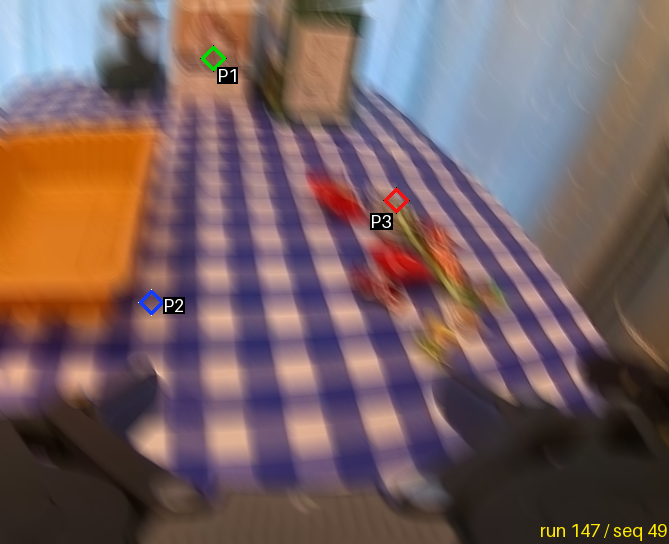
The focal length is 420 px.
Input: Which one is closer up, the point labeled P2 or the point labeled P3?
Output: The point labeled P2.
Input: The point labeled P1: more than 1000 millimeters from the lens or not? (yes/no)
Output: No.
